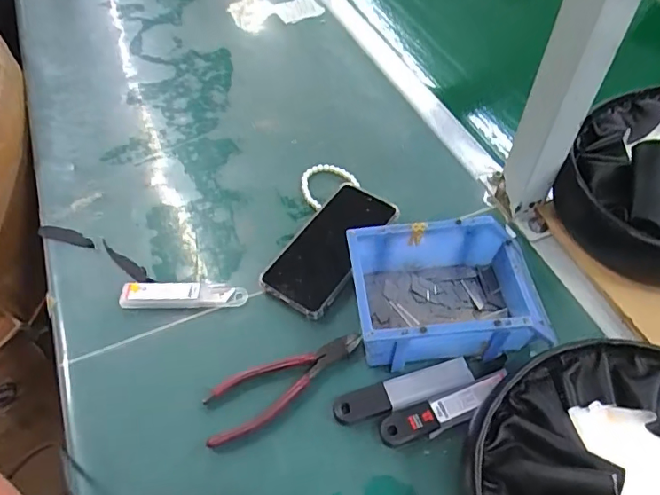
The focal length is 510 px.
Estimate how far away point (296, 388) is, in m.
0.467
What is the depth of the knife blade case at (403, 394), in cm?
45.9
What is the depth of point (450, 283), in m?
0.448
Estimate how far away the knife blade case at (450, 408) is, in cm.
45.0
